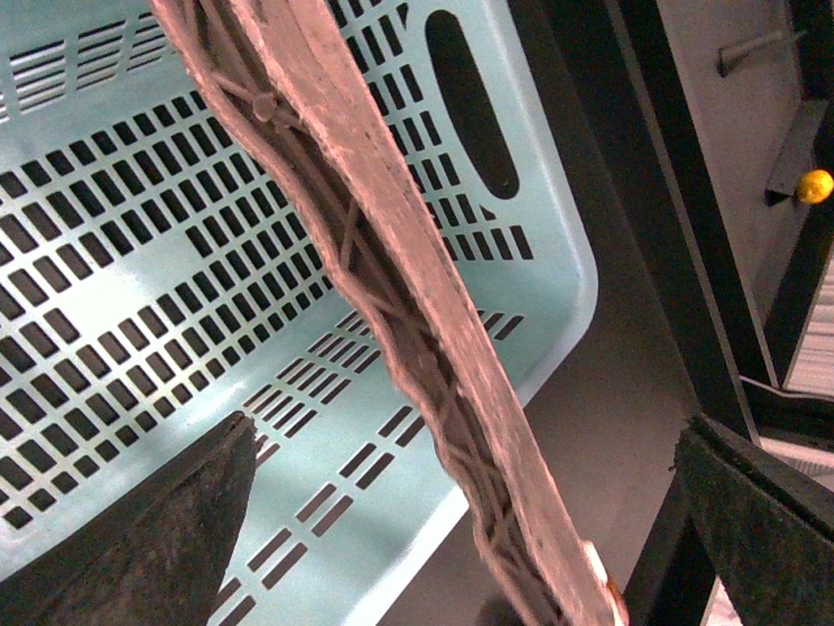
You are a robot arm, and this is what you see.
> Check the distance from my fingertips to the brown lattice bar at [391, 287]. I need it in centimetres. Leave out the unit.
3.5
